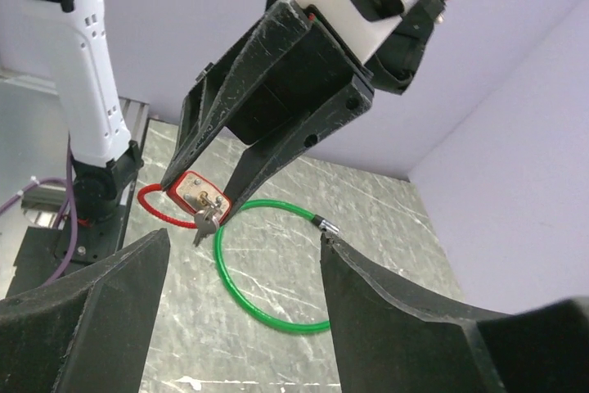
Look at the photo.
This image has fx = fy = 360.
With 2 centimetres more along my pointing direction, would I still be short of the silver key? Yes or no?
yes
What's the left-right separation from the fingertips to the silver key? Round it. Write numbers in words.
left by two centimetres
